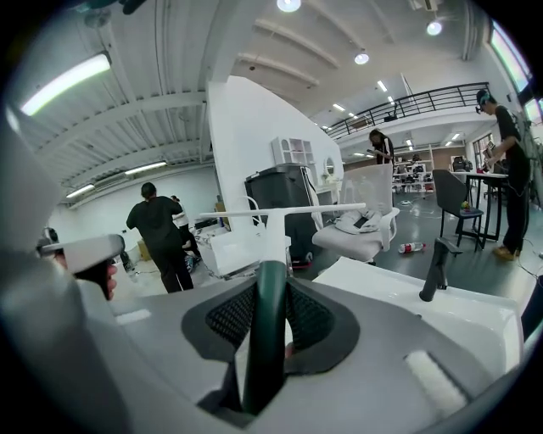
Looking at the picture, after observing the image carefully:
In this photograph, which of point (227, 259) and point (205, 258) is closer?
point (227, 259)

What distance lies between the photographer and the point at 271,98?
7.931ft

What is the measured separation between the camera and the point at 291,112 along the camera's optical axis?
2.747m

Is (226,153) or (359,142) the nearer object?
(226,153)

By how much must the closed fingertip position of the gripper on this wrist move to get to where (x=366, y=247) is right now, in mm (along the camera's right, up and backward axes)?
(498, -124, -488)

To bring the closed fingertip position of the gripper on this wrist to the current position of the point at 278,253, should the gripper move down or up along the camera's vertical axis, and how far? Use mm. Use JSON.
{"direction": "up", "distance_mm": 21}

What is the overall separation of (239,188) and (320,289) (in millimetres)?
1371

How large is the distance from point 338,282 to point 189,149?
396.3 cm

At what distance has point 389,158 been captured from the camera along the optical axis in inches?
59.48

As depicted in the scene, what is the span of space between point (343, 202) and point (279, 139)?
6.420 feet

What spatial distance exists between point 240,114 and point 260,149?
77.9cm

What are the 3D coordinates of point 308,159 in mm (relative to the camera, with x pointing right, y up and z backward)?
(780, 1278, -2807)

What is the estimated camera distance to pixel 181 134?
2237mm

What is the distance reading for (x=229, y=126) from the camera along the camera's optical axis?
4.044ft

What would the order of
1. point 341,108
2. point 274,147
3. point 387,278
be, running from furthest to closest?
point 341,108 > point 274,147 > point 387,278

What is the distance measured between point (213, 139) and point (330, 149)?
3.588 metres

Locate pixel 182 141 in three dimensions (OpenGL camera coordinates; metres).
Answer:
(-2.304, 1.837, -2.536)

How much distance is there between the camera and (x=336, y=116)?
5857 mm

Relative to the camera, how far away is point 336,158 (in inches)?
148.04

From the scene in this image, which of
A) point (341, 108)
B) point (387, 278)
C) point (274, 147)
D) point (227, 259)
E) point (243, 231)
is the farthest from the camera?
point (341, 108)

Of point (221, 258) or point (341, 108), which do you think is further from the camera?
point (341, 108)

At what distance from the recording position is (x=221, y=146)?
1.206m

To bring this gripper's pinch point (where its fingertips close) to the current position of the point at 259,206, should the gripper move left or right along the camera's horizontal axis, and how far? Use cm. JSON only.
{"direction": "left", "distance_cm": 16.1}

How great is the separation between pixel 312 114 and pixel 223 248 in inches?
314.41

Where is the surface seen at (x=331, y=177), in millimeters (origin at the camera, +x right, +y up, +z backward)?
(1590, 1042, -3373)

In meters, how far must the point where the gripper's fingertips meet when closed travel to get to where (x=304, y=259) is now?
1.198

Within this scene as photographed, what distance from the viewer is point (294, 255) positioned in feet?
4.039
